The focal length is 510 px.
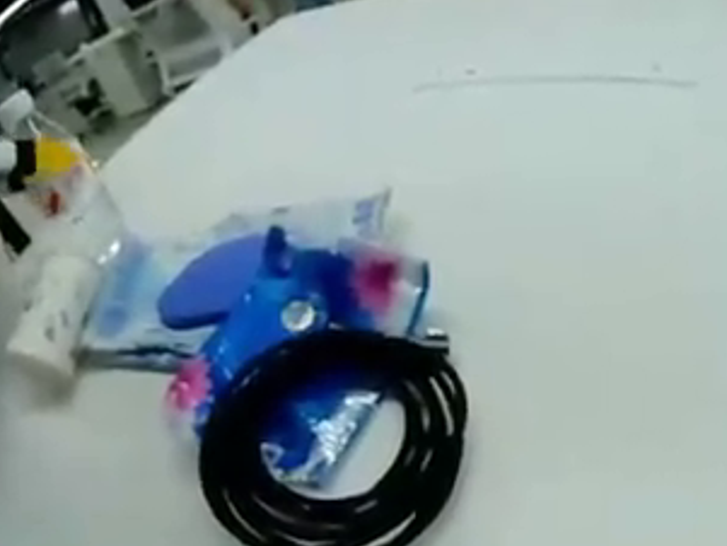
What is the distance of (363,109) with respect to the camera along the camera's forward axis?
505 millimetres

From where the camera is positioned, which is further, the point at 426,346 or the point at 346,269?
the point at 346,269

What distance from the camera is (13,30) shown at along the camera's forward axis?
12.758ft

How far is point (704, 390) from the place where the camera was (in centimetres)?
18.9

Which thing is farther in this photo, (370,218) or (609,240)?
(370,218)

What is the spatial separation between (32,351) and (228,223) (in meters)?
0.17

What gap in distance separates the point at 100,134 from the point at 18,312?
12.867 ft

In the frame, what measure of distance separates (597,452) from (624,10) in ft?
2.26

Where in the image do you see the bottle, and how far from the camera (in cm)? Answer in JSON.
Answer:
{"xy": [56, 291], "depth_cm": 30.5}

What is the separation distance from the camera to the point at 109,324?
321 millimetres

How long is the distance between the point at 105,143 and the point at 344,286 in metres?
3.82

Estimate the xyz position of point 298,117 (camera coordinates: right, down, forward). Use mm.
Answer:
(-69, -174, 543)

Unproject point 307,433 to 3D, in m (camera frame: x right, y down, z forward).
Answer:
(-0.025, 0.073, 0.223)

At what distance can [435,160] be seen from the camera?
389mm

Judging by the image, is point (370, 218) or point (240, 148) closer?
point (370, 218)

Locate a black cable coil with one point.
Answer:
(334, 448)

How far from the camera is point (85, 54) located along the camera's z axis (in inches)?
130.58

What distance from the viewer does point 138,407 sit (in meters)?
0.28

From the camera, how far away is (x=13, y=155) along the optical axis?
0.31 m
